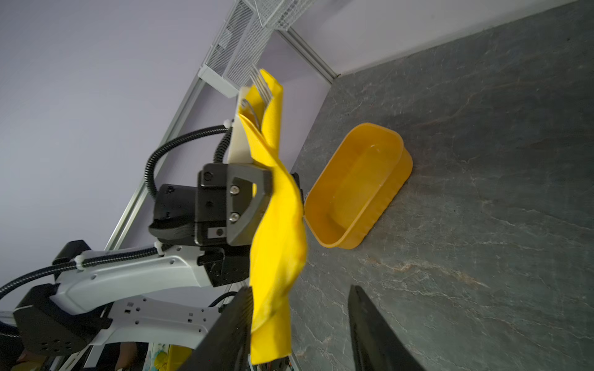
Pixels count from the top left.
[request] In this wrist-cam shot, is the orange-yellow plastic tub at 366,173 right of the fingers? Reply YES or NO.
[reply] YES
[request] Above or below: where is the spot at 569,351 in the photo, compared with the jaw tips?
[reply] Below.
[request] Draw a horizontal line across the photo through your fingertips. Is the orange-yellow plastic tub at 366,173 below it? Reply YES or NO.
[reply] NO.
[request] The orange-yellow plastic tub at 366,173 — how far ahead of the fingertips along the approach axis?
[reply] About 14.4in.
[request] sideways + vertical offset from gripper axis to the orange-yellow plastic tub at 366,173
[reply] Right: 6.1in and down: 4.6in.
